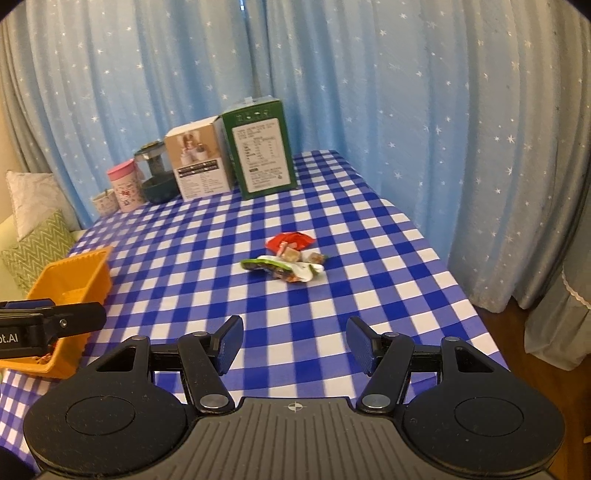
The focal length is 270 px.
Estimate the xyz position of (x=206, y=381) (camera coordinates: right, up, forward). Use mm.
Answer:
(-23, -33, 65)

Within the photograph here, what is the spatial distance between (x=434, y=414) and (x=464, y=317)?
284mm

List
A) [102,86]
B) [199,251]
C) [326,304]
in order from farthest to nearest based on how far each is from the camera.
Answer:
[102,86], [199,251], [326,304]

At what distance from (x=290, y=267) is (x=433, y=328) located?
194 mm

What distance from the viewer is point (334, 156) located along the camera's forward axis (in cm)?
76.0

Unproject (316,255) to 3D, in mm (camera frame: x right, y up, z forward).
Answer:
(30, 0, 393)

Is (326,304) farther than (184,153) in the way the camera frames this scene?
No

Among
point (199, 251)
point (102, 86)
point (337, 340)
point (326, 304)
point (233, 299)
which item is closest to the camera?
point (337, 340)

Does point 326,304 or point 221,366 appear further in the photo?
point 326,304

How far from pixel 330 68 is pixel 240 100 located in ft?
0.950

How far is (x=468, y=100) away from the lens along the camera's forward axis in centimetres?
65.5

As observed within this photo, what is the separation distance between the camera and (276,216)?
0.514 meters

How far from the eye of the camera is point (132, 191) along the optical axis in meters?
0.691

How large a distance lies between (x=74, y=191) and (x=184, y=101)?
86.6 centimetres

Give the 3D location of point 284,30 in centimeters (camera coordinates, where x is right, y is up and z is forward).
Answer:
(-2.8, 63.8, 59.1)

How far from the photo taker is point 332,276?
1.227ft

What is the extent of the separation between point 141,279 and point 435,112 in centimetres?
91.3

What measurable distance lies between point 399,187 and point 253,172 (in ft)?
1.818

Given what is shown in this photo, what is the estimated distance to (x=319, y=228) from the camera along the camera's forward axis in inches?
18.36

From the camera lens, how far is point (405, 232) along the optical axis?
16.65 inches

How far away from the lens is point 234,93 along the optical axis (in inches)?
27.14

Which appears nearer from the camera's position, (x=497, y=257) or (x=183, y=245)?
(x=183, y=245)

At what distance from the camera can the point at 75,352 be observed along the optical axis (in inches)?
11.43
